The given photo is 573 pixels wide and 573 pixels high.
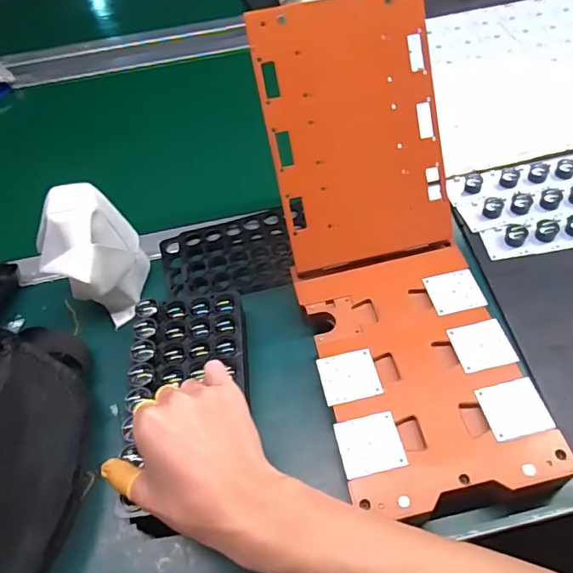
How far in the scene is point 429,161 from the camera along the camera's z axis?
0.47 meters

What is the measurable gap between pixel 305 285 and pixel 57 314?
0.905ft

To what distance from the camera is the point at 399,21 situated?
0.44 m

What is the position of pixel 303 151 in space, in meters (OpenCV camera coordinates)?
(0.015, -0.124, 0.454)

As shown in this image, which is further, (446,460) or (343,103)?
(343,103)

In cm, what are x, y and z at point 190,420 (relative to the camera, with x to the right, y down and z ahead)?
(-6.3, 8.8, 32.9)

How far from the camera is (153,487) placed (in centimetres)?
32.3

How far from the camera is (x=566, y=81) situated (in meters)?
0.68

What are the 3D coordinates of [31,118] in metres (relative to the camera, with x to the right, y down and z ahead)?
(-0.444, -0.292, 0.877)

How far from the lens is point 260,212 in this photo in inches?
22.79

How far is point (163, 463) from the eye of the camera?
0.32m

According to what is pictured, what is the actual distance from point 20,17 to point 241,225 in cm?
111.0

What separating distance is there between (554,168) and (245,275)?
38.2 centimetres

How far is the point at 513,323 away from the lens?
469mm

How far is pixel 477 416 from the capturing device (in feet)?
1.28

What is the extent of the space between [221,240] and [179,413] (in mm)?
277

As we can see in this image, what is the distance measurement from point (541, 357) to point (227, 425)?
29.5cm

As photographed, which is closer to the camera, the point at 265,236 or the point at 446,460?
the point at 446,460

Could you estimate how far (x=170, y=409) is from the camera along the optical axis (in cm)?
33.2

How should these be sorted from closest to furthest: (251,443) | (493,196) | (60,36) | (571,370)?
(251,443) < (571,370) < (493,196) < (60,36)

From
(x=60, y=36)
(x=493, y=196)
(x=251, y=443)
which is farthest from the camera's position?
(x=60, y=36)

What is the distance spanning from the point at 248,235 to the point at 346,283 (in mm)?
150

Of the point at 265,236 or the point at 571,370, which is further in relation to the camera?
the point at 265,236
